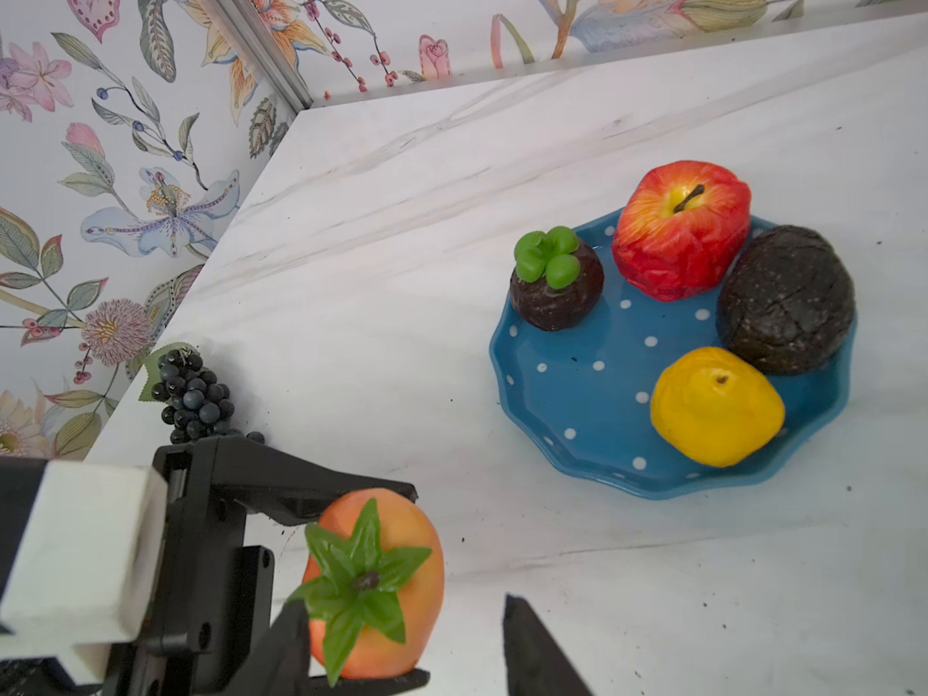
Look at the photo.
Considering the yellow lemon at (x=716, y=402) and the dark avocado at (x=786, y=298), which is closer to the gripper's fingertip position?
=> The yellow lemon
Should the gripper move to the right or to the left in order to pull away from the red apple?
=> Left
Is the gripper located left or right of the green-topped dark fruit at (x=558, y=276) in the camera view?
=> Left
